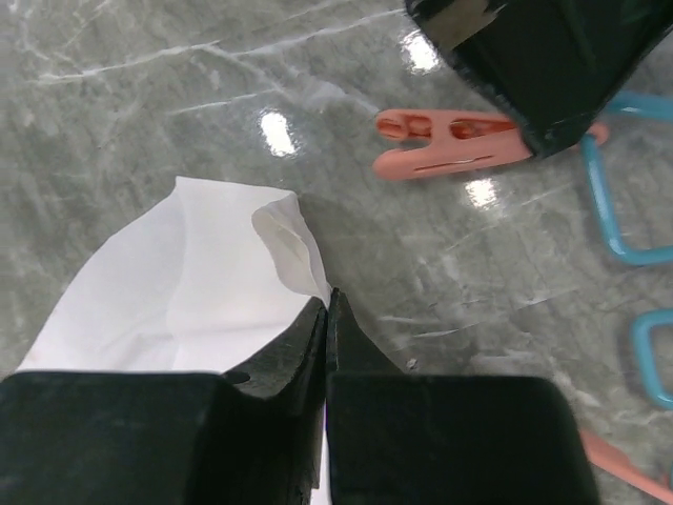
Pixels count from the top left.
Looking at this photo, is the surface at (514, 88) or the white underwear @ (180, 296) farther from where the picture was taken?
white underwear @ (180, 296)

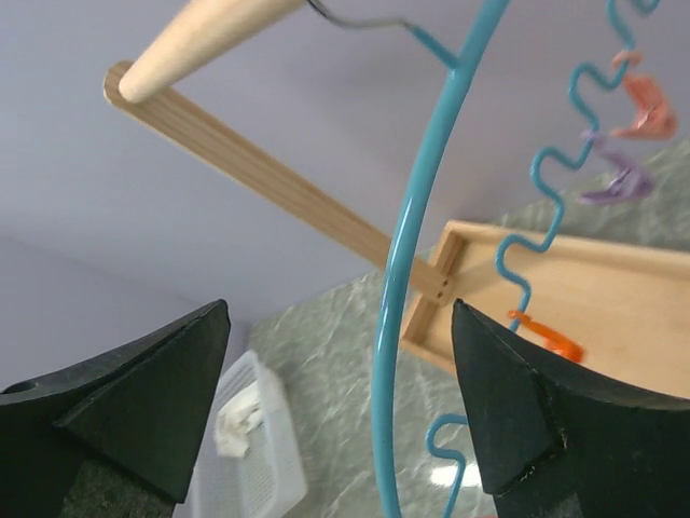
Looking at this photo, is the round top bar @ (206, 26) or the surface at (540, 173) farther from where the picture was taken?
surface at (540, 173)

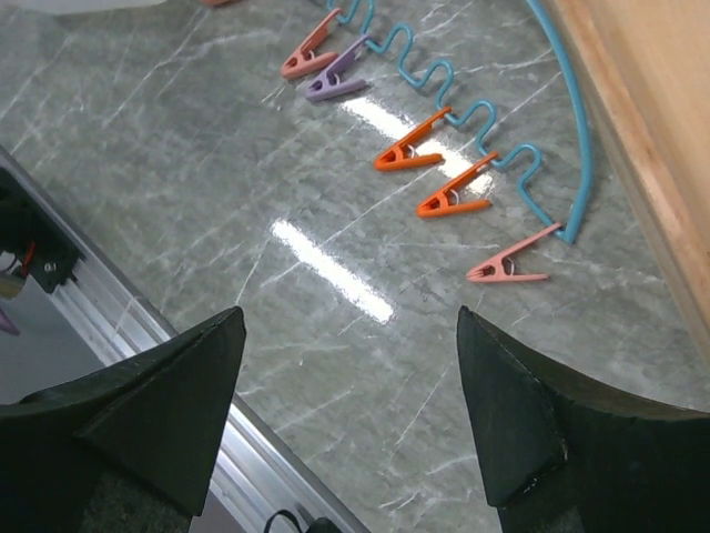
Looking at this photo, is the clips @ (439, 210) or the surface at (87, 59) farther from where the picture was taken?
surface at (87, 59)

